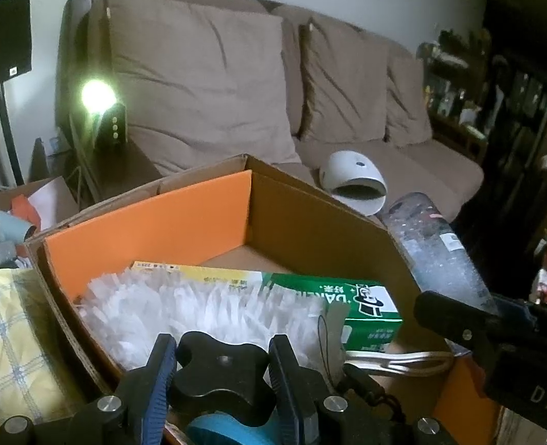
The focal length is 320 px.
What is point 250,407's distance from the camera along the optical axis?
3.48 inches

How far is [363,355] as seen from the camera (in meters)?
0.23

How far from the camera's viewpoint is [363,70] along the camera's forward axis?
1170 millimetres

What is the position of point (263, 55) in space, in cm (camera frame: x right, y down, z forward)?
(-1.2, -50.0, 86.1)

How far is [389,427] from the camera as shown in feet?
0.22

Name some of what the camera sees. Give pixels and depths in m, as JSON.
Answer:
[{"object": "open orange-lined cardboard box", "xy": [172, 205], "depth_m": 0.277}]

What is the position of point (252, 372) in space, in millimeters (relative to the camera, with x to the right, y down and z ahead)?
(-6, 51, 100)

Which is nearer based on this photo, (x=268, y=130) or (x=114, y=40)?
(x=114, y=40)

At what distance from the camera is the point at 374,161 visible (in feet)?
3.68

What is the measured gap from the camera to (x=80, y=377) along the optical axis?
0.18 m

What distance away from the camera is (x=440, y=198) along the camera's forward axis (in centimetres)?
106.6

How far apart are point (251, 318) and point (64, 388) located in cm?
14.2

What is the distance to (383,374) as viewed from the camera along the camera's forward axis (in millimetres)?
238

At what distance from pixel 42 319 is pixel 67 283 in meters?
0.04

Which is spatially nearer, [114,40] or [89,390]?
[89,390]

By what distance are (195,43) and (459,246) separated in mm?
774

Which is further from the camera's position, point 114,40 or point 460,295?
point 114,40

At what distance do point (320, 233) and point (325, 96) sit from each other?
0.90m
